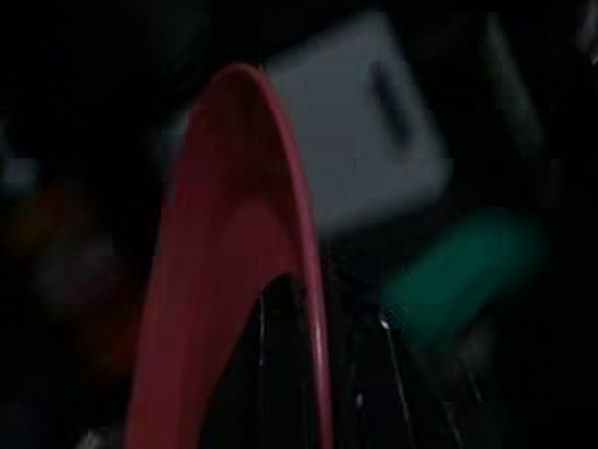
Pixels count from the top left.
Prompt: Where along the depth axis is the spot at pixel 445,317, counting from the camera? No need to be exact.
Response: About 17 in.

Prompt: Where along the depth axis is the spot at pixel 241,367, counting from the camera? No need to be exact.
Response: About 3 in.

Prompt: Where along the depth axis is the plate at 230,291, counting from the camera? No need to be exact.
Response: About 8 in.

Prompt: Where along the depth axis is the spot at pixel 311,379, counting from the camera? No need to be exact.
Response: About 3 in.

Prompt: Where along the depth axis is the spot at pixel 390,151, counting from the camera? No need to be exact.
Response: About 25 in.

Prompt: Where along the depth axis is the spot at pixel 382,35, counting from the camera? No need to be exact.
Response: About 24 in.

